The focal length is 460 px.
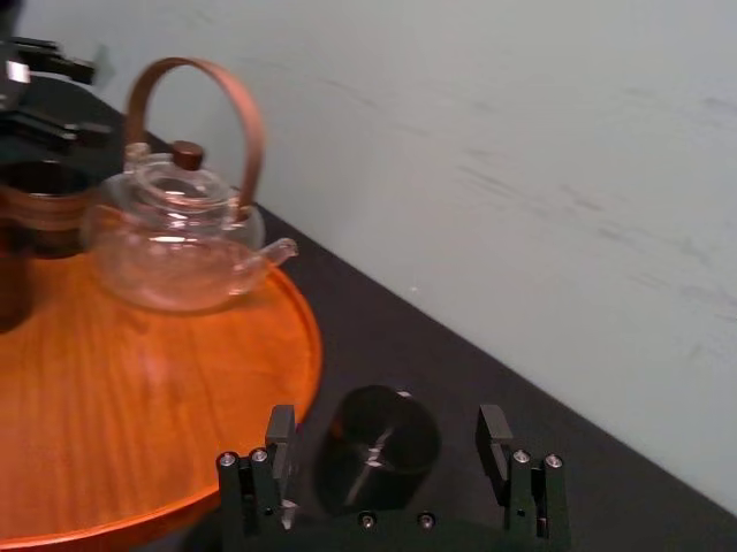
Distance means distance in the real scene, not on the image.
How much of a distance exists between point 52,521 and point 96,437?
5.1 cm

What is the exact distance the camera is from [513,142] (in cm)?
43.9

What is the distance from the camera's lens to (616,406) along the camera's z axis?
452 mm

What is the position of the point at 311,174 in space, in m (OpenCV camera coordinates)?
(-0.075, -0.138, 0.573)

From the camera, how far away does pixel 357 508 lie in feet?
0.877

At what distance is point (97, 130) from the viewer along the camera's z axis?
1.141 ft

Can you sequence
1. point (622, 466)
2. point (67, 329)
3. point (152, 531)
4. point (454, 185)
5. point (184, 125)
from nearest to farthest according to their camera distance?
1. point (152, 531)
2. point (67, 329)
3. point (622, 466)
4. point (454, 185)
5. point (184, 125)

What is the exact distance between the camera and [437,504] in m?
0.307

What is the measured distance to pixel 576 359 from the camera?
0.462 m

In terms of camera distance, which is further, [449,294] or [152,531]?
[449,294]

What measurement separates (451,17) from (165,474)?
0.456 meters

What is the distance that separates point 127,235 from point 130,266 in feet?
0.078

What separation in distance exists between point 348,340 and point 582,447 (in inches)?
9.23

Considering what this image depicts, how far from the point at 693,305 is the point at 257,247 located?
1.260ft

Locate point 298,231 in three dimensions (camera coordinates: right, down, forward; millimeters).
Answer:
(-95, -67, 594)

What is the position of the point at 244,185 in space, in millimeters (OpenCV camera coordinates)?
(-96, -74, 343)

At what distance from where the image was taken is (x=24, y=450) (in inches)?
9.57

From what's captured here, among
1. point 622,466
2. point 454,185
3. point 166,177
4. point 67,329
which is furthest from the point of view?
point 454,185

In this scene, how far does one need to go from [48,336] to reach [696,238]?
51.1 centimetres

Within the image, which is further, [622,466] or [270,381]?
[622,466]

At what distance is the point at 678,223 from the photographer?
0.386 metres

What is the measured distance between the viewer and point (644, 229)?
15.76 inches

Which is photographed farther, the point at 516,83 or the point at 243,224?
the point at 516,83
